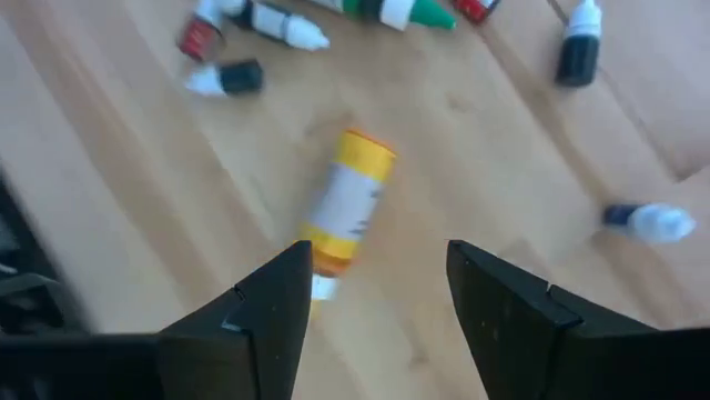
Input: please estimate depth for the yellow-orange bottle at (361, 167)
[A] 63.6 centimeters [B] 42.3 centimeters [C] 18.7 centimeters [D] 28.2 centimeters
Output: C
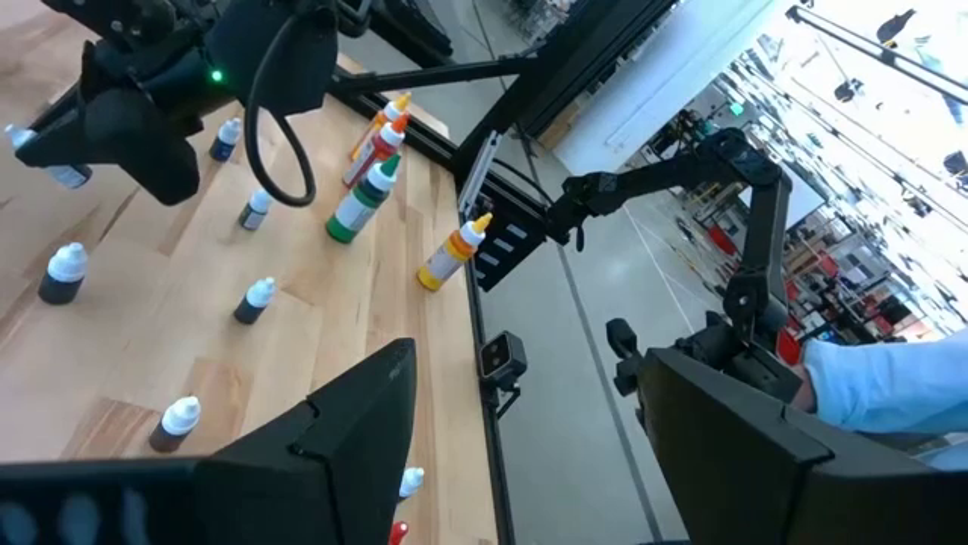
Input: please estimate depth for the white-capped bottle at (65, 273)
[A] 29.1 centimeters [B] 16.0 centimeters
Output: A
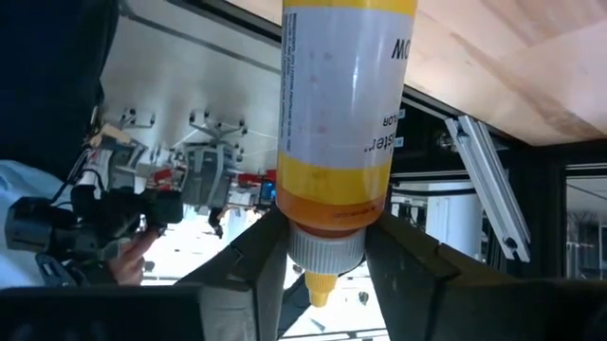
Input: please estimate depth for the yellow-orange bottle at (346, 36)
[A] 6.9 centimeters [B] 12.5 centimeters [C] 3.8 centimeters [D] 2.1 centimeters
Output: A
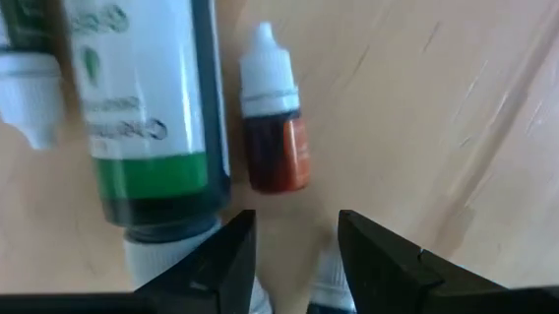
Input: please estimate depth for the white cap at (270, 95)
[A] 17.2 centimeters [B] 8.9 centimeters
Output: B
